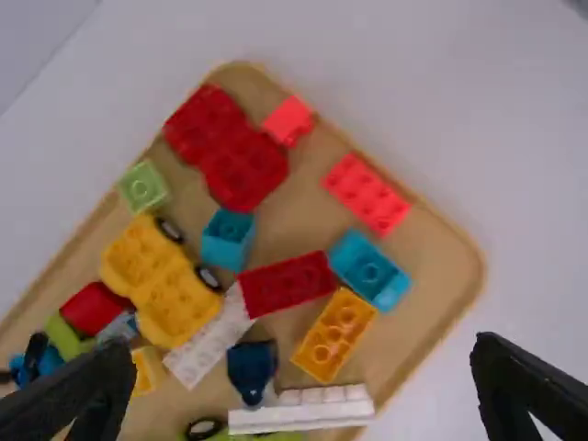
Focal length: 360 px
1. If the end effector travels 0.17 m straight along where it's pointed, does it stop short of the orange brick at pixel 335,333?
No.
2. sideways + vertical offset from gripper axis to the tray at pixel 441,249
In the gripper frame, pointing the fingers straight at the tray at pixel 441,249 calls for a shift of 0.107 m to the right and 0.066 m down.
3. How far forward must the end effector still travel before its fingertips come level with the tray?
0.169 m.
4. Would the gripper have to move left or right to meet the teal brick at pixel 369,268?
Right.
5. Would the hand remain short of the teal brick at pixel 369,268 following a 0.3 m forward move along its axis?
No.
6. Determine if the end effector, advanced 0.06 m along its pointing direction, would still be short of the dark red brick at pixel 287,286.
Yes.
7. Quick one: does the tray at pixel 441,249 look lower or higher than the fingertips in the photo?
In the photo, the tray at pixel 441,249 appears higher than the fingertips.
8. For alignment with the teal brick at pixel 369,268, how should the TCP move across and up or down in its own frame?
To center the teal brick at pixel 369,268 on the tool axis, the gripper moves 0.048 m to the right and 0.070 m down.
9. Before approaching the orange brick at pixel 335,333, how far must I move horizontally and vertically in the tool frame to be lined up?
The in-plane displacement from the gripper axis to the orange brick at pixel 335,333 amounts to 0.024 m to the right and 0.111 m down.
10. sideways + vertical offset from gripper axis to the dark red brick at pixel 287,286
Shift 0.011 m to the left and 0.078 m down.
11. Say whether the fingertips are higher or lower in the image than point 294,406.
In the image, the fingertips appear higher than point 294,406.
